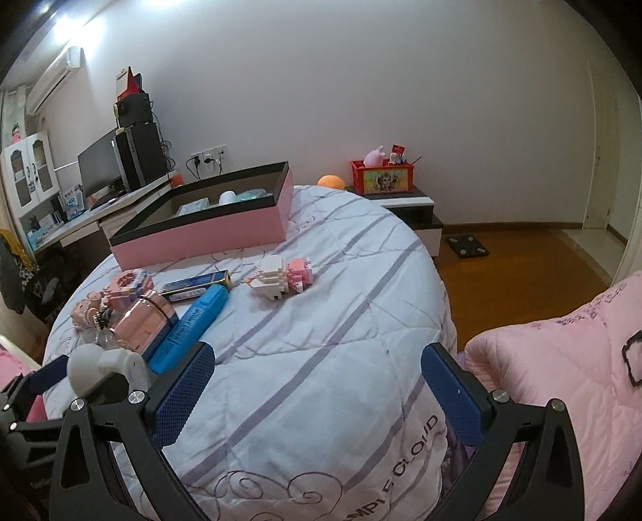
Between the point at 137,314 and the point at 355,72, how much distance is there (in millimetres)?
1518

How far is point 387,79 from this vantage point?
1058 mm

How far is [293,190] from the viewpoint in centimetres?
45.4

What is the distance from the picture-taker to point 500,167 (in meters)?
1.316

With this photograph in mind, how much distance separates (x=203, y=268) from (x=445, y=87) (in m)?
1.684

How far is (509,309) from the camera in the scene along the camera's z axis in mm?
974

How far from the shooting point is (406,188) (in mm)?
1245

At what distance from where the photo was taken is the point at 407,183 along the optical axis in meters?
1.228

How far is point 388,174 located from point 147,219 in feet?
3.820

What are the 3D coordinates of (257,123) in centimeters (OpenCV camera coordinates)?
(-33.6, -87.6, 121.2)

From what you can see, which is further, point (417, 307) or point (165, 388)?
point (417, 307)

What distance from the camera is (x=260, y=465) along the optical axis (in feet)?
0.322

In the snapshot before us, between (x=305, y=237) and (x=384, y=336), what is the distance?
0.549ft

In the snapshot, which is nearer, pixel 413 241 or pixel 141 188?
pixel 413 241

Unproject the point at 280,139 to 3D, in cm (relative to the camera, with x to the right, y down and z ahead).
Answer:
(-20.3, -78.6, 127.7)

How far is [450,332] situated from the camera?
17.8 cm

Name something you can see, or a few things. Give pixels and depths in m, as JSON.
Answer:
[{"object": "floor", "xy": [521, 273], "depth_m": 1.164}, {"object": "block toy", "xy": [280, 278], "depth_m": 0.202}]

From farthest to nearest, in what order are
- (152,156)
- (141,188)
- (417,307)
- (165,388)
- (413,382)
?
(152,156) → (141,188) → (417,307) → (413,382) → (165,388)
